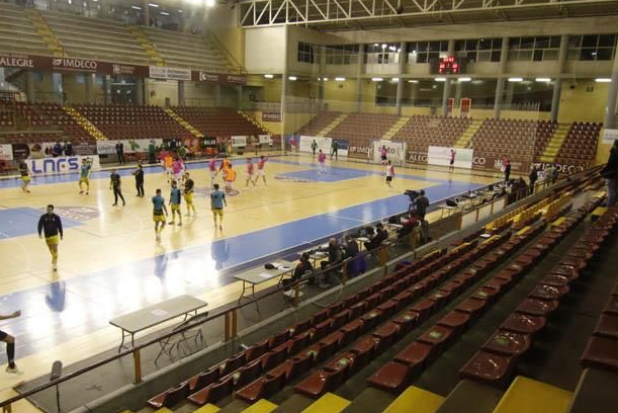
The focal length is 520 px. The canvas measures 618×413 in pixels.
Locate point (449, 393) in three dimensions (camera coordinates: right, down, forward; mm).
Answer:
(1287, 1713, 4671)

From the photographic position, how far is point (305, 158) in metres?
40.4

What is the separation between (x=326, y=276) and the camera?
36.8ft

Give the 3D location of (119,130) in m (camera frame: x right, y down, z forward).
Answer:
(-12.84, -5.15, 35.08)

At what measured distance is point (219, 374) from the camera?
7.01m

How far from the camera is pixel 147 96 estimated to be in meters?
44.9

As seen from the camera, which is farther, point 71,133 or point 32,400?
point 71,133

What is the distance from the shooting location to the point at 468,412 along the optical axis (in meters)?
3.97

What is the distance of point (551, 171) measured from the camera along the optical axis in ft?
90.2

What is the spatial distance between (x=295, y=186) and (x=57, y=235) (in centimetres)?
1493

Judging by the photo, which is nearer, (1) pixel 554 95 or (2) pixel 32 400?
(2) pixel 32 400

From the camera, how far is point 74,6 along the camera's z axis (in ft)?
140

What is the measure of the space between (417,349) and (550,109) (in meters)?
40.3

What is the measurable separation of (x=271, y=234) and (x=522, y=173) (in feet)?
77.9

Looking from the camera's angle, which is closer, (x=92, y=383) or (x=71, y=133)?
(x=92, y=383)

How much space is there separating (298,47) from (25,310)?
39.7m

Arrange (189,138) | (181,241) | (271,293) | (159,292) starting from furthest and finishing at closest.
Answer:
(189,138)
(181,241)
(159,292)
(271,293)

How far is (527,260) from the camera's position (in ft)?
28.7

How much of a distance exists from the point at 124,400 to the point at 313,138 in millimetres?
36767

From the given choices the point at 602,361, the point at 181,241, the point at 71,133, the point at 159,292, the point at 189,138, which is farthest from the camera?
the point at 189,138

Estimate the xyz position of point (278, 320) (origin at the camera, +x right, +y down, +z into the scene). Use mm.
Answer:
(-558, 2090, 9358)

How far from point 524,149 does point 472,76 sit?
7968 mm

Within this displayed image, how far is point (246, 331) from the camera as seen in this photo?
28.7ft
